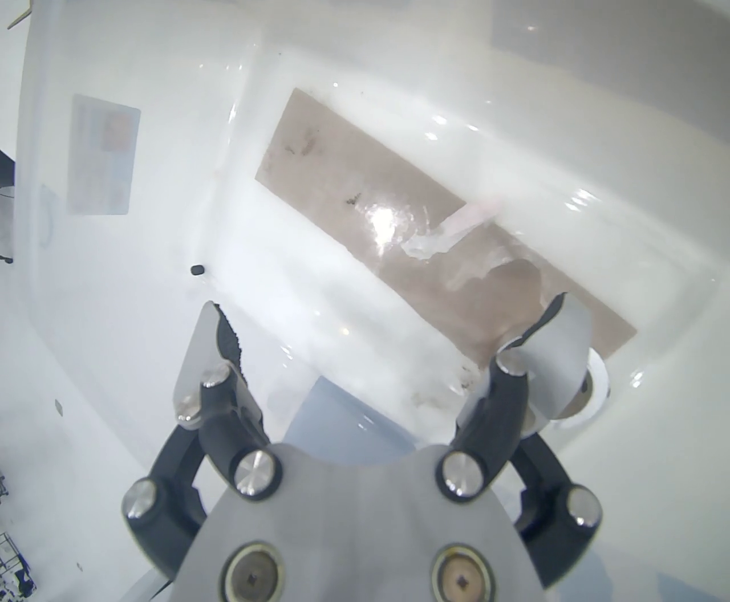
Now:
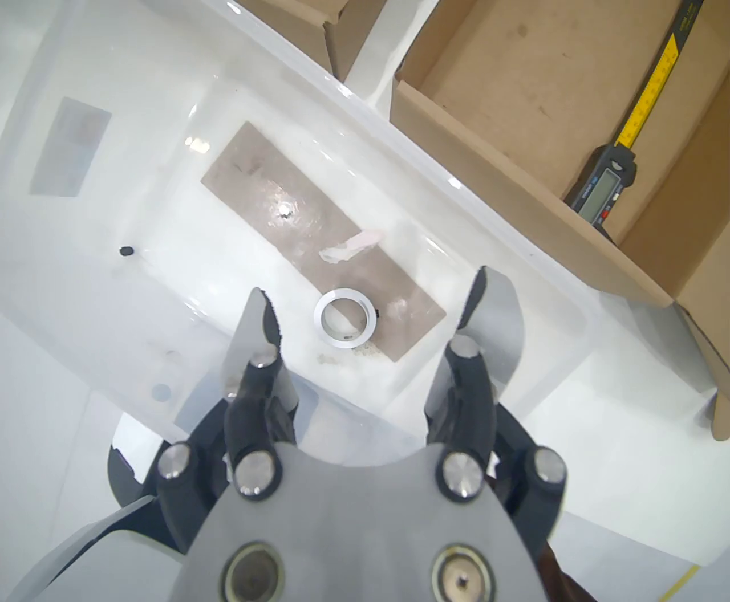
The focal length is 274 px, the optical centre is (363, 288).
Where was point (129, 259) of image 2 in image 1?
[201, 278]
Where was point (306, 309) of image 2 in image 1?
[390, 330]
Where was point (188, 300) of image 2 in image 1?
[256, 320]
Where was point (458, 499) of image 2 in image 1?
on the gripper
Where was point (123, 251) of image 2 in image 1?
[194, 270]
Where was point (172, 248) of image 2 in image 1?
[236, 261]
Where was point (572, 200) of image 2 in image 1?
out of view
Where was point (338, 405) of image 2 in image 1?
hidden
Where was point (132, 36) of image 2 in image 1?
[177, 36]
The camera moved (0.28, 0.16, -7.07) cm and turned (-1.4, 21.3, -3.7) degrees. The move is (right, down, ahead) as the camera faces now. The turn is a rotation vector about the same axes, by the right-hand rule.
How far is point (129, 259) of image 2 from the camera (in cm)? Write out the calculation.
In image 1: (201, 278)
Lens distortion: too large to triangulate
Estimated depth ≈ 22.0 cm
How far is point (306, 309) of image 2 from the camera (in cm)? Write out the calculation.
In image 1: (390, 330)
Lens distortion: small
With the camera's turn undone = (390, 330) rotated by (1.4, -21.3, 3.7) degrees = (284, 323)
Disparity in x = 284 − 306 = -22 px
Pixels from centre = 284 − 363 = -79 px
Depth = (focal length × move right − pixels from centre × move ahead) / disparity = (274 × 0.28 − (-79) × (-7.07)) / (-22) = (76.72 − 558.53) / (-22) = -481.81 / (-22) = 21.9 cm
